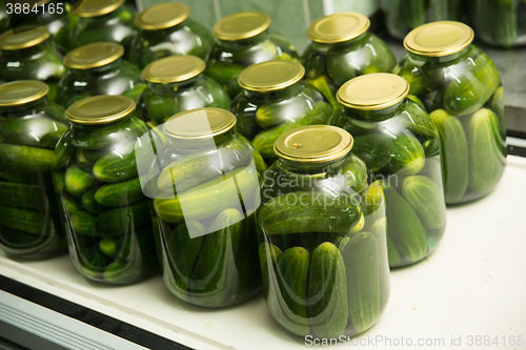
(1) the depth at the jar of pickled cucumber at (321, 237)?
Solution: 114.2 cm
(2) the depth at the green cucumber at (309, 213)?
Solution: 113.9 cm
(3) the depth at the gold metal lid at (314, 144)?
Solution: 116.3 cm
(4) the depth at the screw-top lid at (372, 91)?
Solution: 125.2 cm
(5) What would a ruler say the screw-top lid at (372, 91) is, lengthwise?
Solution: 8.8 cm
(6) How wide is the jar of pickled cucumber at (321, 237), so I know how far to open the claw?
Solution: 13.9 cm
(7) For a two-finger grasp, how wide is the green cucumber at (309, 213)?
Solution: 4.4 cm
